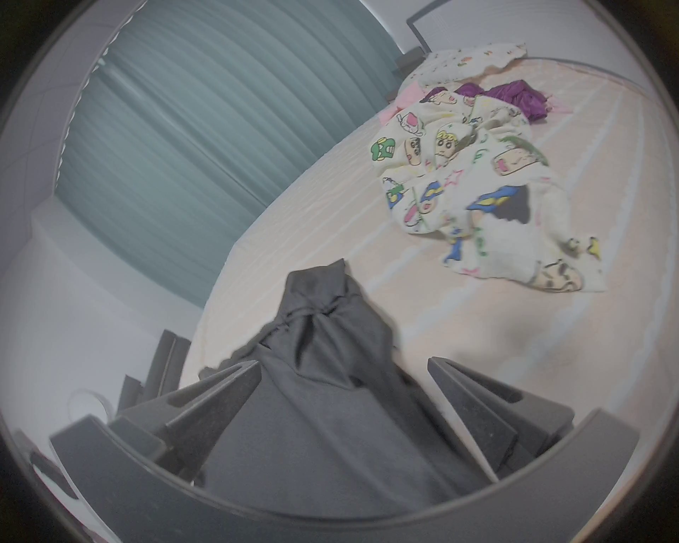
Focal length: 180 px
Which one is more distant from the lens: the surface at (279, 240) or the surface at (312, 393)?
The surface at (279, 240).
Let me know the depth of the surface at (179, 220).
52.8 inches.
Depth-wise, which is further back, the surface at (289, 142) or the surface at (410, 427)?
The surface at (289, 142).
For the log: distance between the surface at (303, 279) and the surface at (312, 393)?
5.9 inches.
